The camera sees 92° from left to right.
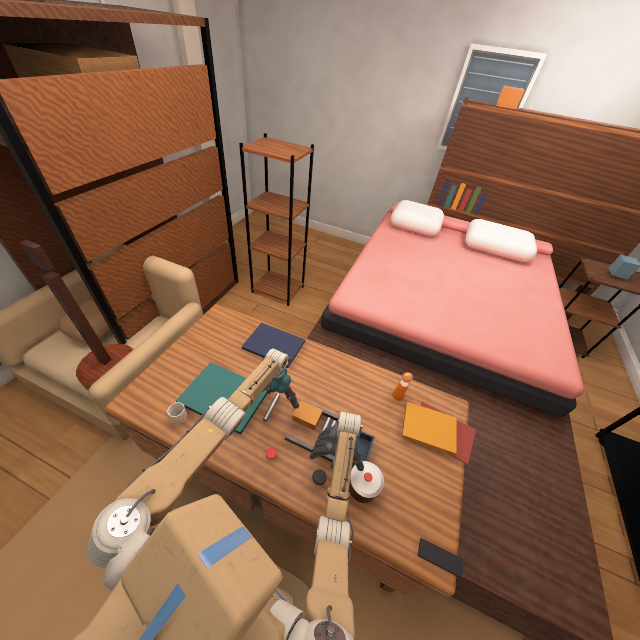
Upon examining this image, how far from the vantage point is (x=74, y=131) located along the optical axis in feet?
4.882

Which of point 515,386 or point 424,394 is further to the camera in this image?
point 515,386

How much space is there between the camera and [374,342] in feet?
7.417

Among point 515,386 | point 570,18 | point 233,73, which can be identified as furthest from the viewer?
point 233,73

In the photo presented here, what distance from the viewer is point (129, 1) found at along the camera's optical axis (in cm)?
224.1

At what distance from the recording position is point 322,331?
2.407 meters

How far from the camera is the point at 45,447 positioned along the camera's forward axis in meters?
2.007

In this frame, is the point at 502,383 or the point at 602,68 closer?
the point at 502,383

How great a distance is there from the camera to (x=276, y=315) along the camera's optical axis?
121.43 inches

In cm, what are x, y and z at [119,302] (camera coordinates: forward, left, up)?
(206.2, 135.2, 11.8)

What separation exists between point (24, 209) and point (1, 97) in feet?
3.200

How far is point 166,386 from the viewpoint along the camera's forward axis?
1539mm

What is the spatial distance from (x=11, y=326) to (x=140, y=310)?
75.7cm

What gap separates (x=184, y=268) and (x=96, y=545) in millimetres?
1792

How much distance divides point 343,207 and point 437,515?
3.650 m

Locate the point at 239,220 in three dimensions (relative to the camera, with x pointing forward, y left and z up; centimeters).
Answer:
(437.8, 115.3, 142.5)

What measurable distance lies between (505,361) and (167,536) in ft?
6.738

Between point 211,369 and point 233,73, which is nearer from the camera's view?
point 211,369

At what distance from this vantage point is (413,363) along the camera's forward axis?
2263mm

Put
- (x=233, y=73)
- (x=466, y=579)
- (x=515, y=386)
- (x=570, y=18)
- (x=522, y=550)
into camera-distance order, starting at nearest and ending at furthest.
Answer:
(x=466, y=579)
(x=522, y=550)
(x=515, y=386)
(x=570, y=18)
(x=233, y=73)

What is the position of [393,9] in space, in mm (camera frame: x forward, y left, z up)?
(2725, -655, 2767)

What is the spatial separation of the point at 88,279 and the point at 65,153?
0.662 metres

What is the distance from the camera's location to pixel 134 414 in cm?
142.1
